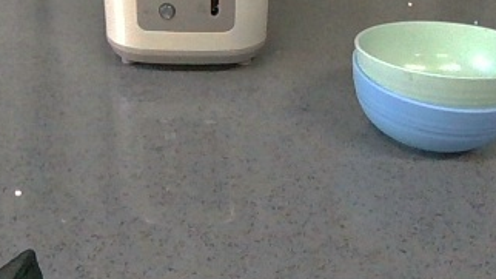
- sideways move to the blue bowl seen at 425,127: 125 millimetres right.
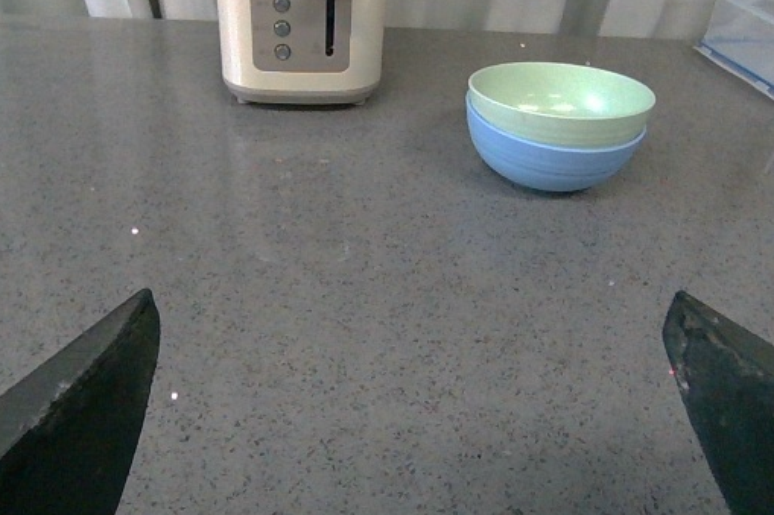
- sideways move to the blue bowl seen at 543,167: 129 millimetres right.
